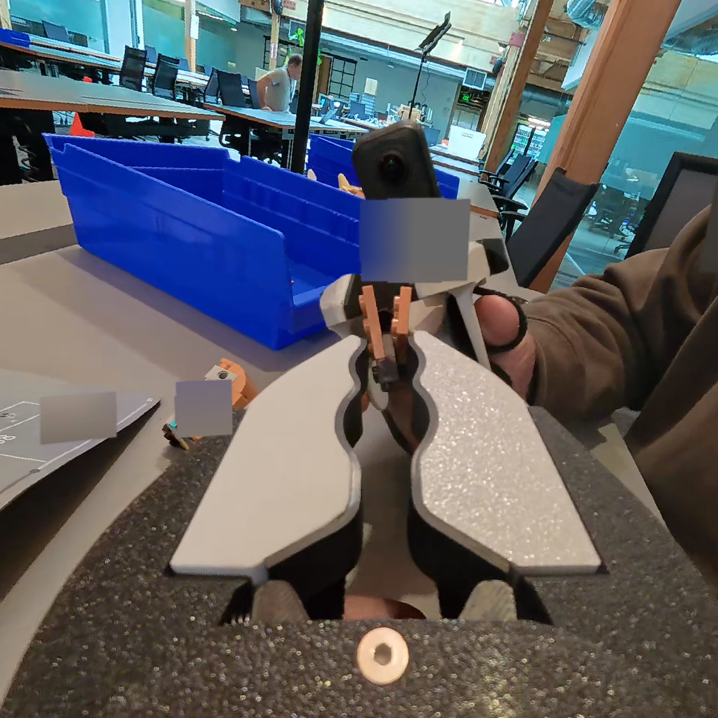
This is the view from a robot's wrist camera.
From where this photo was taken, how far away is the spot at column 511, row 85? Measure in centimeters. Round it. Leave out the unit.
487

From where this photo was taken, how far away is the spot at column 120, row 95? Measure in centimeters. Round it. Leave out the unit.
258

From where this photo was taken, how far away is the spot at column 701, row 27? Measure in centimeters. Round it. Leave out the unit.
359

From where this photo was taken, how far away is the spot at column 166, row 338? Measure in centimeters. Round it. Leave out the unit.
35

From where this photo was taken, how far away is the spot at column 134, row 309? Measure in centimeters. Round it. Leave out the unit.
38

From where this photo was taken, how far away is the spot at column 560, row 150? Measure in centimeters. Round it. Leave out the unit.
156

